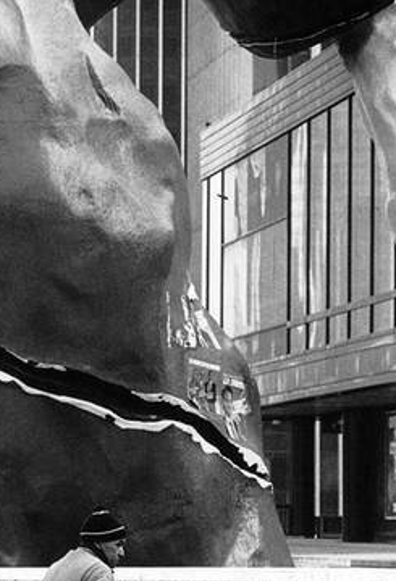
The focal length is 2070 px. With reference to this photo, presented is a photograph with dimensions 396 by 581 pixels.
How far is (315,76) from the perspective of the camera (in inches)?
1950

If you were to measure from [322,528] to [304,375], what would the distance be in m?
7.99

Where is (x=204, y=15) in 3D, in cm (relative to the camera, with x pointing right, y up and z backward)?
(21, 879, -6605)

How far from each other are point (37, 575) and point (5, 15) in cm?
411

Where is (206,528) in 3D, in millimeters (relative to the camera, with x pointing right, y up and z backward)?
(62, -1841, -15994)

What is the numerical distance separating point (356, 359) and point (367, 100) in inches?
1129

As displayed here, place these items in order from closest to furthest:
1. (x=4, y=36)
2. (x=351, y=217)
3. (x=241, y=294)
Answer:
(x=4, y=36) → (x=351, y=217) → (x=241, y=294)

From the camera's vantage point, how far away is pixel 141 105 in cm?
1604

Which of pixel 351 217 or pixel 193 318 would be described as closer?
pixel 193 318

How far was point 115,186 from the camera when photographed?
1543 cm

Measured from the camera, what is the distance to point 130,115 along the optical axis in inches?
626

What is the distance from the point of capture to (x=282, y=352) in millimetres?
52695

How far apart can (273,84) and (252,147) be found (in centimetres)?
240

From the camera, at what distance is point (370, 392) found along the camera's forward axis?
48476 millimetres

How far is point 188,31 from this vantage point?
2912 inches

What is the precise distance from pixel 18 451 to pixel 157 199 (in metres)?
2.23

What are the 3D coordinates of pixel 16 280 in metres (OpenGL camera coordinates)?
(-1.31, 0.08, -14.93)

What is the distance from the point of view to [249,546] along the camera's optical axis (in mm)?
16381

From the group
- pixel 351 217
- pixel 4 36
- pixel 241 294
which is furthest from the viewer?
pixel 241 294

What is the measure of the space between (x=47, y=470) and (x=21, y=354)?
89 cm

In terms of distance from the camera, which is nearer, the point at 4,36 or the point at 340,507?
the point at 4,36

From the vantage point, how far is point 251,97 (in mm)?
55334

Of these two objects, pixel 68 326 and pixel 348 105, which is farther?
pixel 348 105
